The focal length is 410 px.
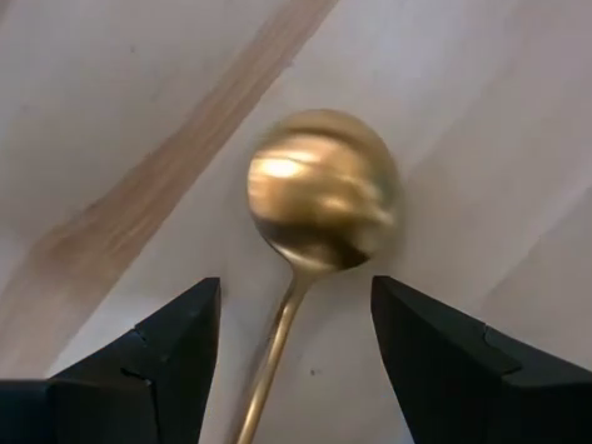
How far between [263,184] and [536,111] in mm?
76

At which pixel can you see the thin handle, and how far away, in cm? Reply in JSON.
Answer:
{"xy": [272, 365], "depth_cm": 11.7}

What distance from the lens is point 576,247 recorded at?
0.410 ft

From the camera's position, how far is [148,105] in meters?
0.096

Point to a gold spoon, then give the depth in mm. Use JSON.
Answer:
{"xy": [322, 195], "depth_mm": 100}

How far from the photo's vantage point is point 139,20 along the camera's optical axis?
0.092 m

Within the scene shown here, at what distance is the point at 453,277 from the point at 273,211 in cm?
5.8

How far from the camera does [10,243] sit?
98 mm

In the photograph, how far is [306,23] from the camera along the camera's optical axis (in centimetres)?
9.8

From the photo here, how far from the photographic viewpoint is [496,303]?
12.5cm

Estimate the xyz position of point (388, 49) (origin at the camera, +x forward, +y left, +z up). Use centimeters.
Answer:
(10.3, -2.3, 4.3)

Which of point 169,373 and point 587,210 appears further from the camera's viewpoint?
point 587,210

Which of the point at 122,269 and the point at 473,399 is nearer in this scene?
the point at 473,399

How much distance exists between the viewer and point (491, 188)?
0.381ft

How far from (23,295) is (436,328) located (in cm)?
10.2

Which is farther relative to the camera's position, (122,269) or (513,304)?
(513,304)

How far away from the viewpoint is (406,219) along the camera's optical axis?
0.376 ft

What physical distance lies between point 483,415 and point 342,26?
8.7 cm

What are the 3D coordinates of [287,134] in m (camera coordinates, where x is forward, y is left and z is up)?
(0.101, 0.002, 0.022)
